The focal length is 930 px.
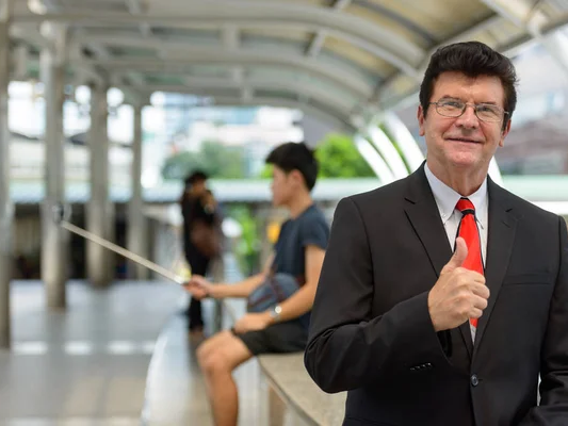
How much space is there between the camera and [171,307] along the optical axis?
13223mm

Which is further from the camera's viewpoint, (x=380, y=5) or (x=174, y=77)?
(x=174, y=77)

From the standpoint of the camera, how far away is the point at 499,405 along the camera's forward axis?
5.80 ft

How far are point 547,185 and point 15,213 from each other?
23.5 m

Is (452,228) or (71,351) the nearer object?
(452,228)

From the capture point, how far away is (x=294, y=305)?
13.9 ft

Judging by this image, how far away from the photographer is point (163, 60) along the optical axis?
46.5 ft

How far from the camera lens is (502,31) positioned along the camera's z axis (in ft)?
27.3

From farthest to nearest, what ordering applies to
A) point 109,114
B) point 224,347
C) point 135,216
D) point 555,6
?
point 135,216
point 109,114
point 555,6
point 224,347

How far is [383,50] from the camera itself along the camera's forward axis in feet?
34.1

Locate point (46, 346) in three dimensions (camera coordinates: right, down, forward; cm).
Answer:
(-237, 133, 931)

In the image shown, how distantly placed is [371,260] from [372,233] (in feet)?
0.17

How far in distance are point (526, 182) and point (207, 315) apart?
32735mm

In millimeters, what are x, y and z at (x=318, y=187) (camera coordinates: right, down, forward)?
(1274, -935, 34872)

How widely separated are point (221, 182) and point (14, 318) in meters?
25.3

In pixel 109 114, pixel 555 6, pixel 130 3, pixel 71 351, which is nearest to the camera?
pixel 555 6

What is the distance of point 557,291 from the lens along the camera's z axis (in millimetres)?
1845

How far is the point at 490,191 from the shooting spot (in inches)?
75.5

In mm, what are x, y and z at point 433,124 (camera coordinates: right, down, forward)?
(291, -174, 1822)

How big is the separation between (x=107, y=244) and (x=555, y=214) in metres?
3.31

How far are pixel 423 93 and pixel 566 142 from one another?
71.5m

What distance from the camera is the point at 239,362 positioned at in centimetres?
442

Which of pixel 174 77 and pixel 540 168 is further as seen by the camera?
pixel 540 168
